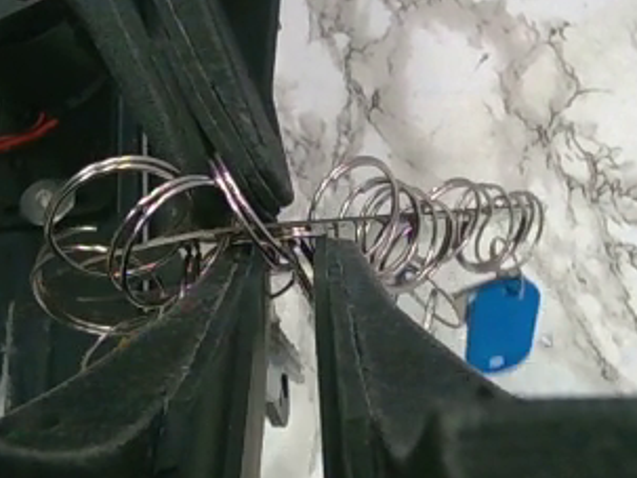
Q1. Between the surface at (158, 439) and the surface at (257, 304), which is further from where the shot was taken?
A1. The more distant is the surface at (257, 304).

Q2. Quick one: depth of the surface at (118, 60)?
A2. The depth is 0.134 m.

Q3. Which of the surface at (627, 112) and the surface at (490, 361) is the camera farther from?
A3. The surface at (627, 112), it's more distant.

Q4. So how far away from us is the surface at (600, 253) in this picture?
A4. Around 0.387 m.

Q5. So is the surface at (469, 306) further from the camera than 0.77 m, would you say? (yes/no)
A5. no

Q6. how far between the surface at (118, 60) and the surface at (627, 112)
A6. Roughly 0.356 m in a straight line.

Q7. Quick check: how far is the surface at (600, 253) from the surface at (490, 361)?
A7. 0.077 m or so.

